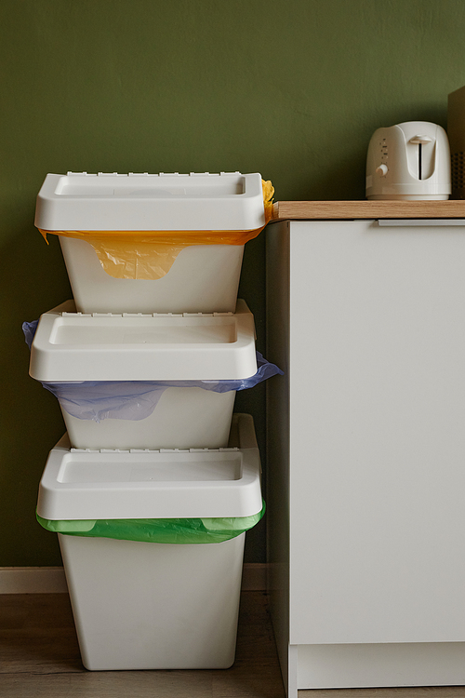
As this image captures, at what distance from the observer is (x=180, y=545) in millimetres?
1102

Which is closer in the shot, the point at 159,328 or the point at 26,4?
the point at 159,328

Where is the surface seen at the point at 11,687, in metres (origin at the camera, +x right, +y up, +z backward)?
(-0.45, -0.69, -1.16)

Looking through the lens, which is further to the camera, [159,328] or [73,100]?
[73,100]

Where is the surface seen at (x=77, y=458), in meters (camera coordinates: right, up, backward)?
(-0.31, -0.22, -1.13)

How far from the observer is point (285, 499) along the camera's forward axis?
1.08 metres

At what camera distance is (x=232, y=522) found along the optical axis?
41.0 inches

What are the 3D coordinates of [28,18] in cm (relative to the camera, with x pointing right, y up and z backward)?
(-48, 77, -132)

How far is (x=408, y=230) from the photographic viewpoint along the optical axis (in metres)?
0.96

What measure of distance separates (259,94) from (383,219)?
59 centimetres

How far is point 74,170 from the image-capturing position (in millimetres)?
1372

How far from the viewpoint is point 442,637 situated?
106cm

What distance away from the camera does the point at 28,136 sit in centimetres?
135

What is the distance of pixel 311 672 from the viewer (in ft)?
3.74

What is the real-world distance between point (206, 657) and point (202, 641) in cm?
4

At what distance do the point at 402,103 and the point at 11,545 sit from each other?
1.49 metres

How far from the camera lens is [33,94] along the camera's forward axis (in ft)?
4.40

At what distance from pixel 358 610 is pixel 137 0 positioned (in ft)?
4.59

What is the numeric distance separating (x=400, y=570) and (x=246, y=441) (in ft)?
1.26

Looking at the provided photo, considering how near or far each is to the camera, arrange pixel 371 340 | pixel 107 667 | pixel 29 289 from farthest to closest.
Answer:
pixel 29 289 > pixel 107 667 > pixel 371 340

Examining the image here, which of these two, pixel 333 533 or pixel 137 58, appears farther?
pixel 137 58

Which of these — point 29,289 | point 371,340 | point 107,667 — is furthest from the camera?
point 29,289

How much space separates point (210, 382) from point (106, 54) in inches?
33.5
